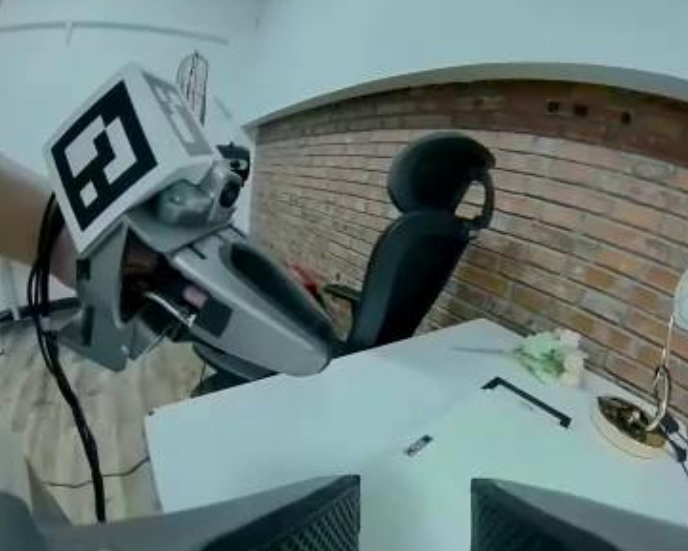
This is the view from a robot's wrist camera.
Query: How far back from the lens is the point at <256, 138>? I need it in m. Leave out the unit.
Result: 2.398
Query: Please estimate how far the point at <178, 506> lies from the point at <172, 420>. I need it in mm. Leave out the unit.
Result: 122
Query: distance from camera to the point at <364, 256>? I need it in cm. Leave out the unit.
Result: 128.2
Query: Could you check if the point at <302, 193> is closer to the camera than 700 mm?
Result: Nope
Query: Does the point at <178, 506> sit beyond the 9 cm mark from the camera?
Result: Yep
